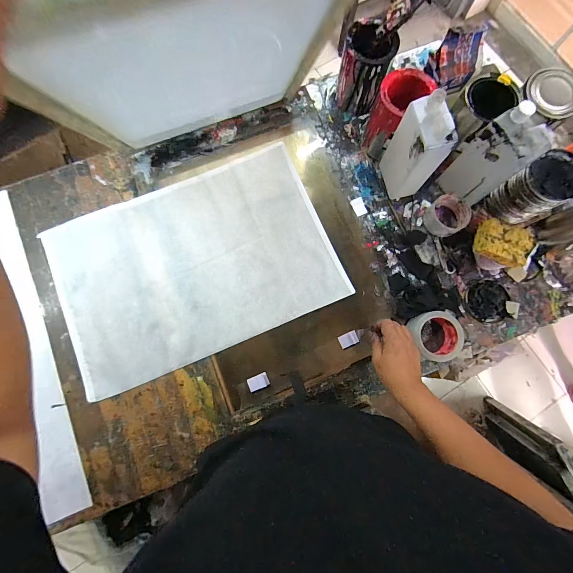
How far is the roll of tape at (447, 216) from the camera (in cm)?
66.2
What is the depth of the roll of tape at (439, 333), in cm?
62.2
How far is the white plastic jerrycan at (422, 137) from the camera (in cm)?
59.7
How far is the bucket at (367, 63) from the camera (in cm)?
68.0
